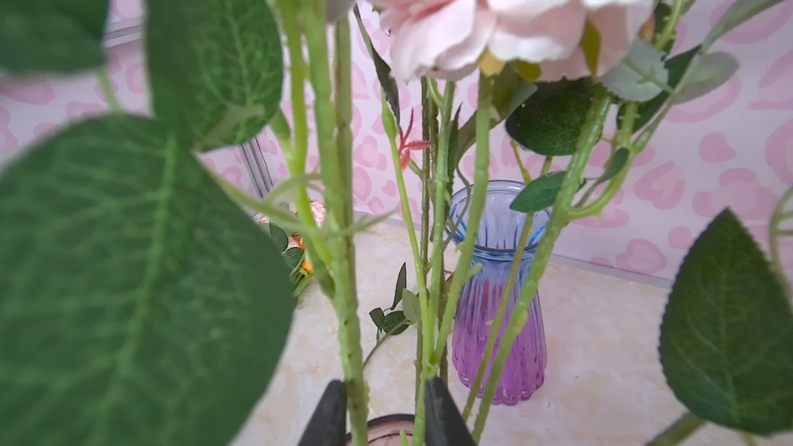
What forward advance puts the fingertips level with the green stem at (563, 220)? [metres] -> 0.061
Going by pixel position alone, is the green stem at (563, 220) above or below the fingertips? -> above
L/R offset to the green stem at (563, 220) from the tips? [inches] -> right by 3.0
